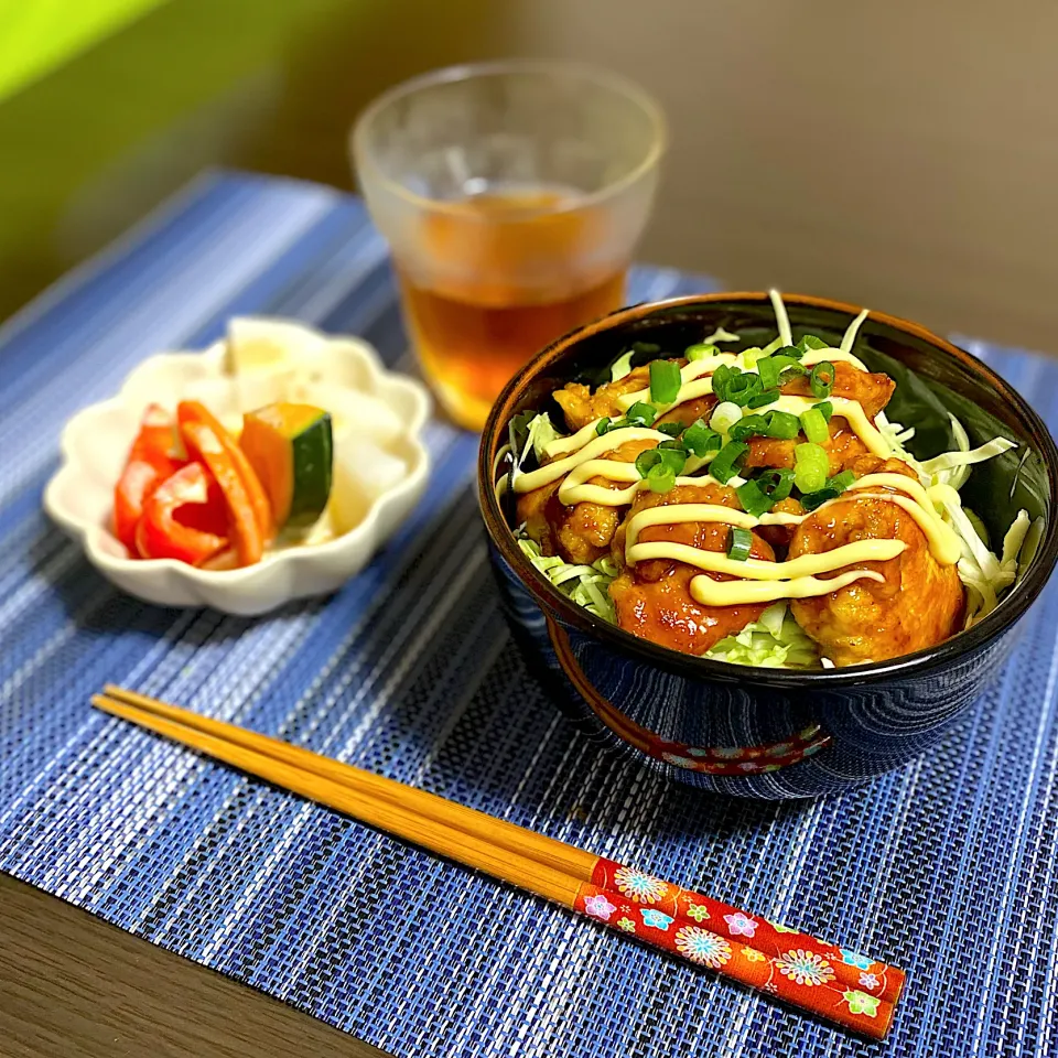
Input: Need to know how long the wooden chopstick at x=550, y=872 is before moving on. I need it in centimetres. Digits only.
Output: 20.1
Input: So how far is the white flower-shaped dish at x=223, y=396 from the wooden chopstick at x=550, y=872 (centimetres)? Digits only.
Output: 18.4
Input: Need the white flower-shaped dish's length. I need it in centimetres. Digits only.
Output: 10.8
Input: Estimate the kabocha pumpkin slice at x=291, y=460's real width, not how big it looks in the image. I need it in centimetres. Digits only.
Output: 2.2
